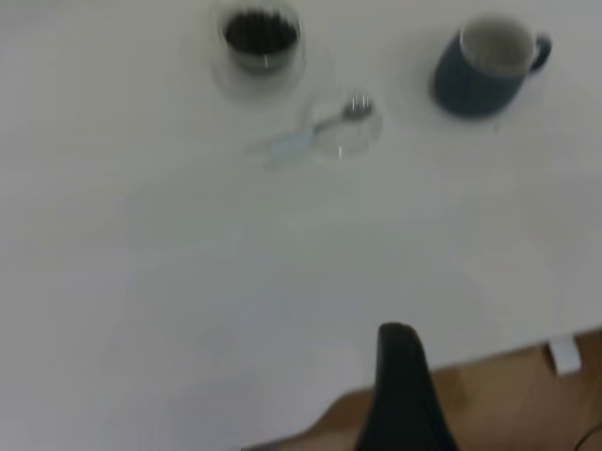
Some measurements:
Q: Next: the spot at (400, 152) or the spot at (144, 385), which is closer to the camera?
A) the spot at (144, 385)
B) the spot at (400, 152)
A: A)
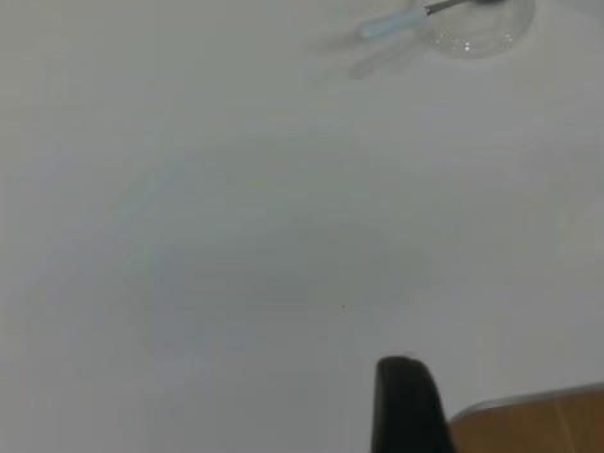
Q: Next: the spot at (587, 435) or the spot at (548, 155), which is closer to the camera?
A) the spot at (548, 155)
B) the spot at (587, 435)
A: A)
